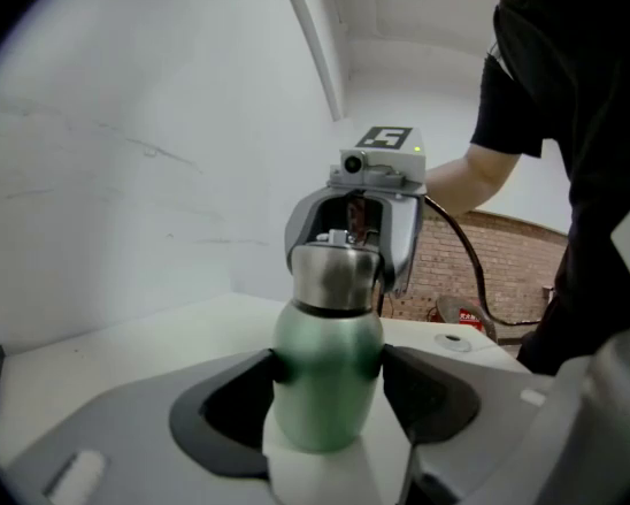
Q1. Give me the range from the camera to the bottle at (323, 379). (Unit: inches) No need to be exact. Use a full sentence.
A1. The bottle at (323, 379) has a depth from the camera of 3 inches.

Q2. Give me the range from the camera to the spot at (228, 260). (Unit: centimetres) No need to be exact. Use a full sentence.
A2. The camera is separated from the spot at (228, 260) by 43 centimetres.

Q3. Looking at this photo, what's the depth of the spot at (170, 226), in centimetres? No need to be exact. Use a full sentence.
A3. From the lens, the spot at (170, 226) is about 27 centimetres away.

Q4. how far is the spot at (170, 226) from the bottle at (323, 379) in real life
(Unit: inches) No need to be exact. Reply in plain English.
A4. Straight-line distance, the bottle at (323, 379) to the spot at (170, 226): 14 inches.

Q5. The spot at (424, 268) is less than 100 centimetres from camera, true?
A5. No.

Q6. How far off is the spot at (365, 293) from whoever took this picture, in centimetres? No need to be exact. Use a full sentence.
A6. In camera coordinates, the spot at (365, 293) has a depth of 10 centimetres.

